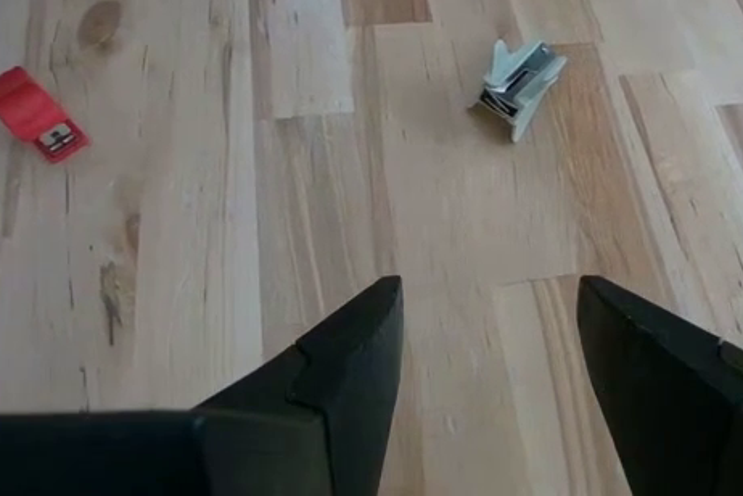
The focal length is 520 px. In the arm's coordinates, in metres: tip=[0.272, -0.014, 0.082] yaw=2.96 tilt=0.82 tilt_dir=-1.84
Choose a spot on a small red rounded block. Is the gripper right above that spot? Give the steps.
Small red rounded block: at (29, 111)
Spot straight below the gripper: (456, 368)
Offset right in the picture ≈ -0.161 m
Offset up in the picture ≈ 0.084 m
Picture right, in the arm's axes = (cos(yaw), sin(yaw)) = (cos(2.96), sin(2.96)) = (-0.984, 0.181)
Picture up, in the arm's axes = (-sin(yaw), cos(yaw)) = (-0.181, -0.984)
Move = offset right · picture right + offset up · picture up = -0.161 · (-0.984, 0.181) + 0.084 · (-0.181, -0.984) = (0.143, -0.112) m
New position = tip + move = (0.272, -0.014) + (0.143, -0.112) = (0.415, -0.126) m
Length of the move = √(0.143² + (-0.112)²) = 0.182 m
Lined up (within 0.02 m)? 0.182 ≥ 0.02, so no
